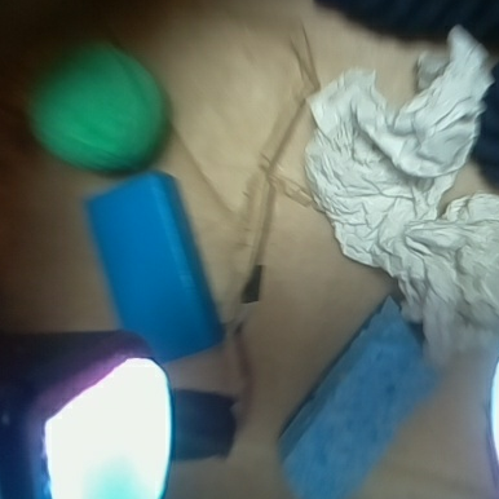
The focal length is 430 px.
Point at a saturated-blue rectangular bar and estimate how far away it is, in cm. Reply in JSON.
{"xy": [151, 261], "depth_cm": 14.0}
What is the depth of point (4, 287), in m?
0.15
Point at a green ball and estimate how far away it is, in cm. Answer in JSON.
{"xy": [97, 107], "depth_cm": 12.5}
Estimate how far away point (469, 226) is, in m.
0.13
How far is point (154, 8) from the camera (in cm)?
15.7
